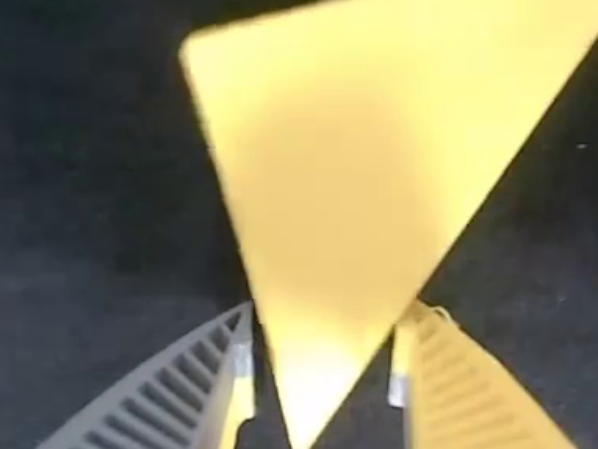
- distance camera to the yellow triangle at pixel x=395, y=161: 113 mm
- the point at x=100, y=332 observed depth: 124 mm
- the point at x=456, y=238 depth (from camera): 122 mm
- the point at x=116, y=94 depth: 104 mm
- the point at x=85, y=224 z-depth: 114 mm
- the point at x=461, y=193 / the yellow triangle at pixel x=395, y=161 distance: 12 mm
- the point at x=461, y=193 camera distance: 116 mm
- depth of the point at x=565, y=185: 118 mm
